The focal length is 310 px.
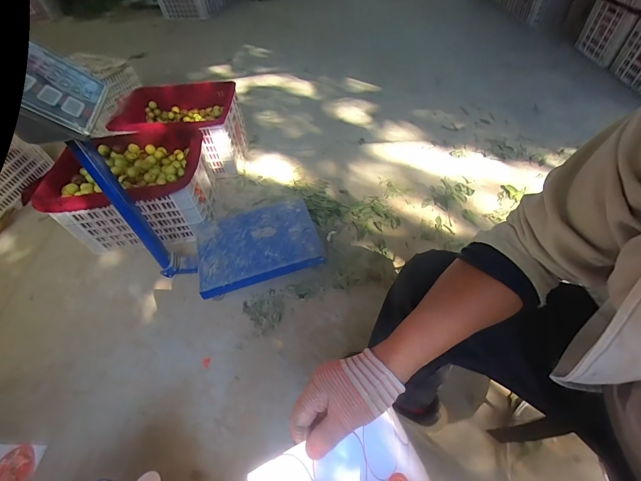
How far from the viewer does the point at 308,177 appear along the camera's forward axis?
1371 mm

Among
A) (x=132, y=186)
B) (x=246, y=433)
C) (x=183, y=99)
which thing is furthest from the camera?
(x=183, y=99)

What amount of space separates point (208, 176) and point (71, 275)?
0.591 metres

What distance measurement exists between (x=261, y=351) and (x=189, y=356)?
8.15 inches

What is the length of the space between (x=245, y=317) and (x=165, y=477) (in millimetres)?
408

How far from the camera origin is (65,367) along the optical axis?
0.847 m

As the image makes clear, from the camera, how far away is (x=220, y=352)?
0.879 metres

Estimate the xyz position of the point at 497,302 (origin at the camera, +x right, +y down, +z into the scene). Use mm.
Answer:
(200, 70, 344)

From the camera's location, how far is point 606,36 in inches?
64.65

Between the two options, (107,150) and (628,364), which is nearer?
(628,364)

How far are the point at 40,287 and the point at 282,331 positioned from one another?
2.857ft

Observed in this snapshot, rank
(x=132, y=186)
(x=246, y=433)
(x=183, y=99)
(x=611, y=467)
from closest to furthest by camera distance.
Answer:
1. (x=611, y=467)
2. (x=246, y=433)
3. (x=132, y=186)
4. (x=183, y=99)

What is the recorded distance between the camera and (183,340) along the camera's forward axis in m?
0.901

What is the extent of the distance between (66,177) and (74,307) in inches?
17.16

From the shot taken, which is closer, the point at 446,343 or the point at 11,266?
the point at 446,343

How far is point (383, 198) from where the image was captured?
1259 mm

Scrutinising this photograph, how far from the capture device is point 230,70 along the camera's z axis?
238.1 centimetres

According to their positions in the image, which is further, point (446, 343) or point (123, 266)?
point (123, 266)

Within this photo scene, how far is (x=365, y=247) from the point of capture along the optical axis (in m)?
1.091

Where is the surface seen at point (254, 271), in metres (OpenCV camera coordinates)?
(-0.204, 0.095, 0.941)

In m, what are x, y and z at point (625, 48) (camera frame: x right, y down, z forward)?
(1.555, -0.978, 1.549)

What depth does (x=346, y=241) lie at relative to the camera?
1.107 m

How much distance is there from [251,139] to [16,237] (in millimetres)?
1073
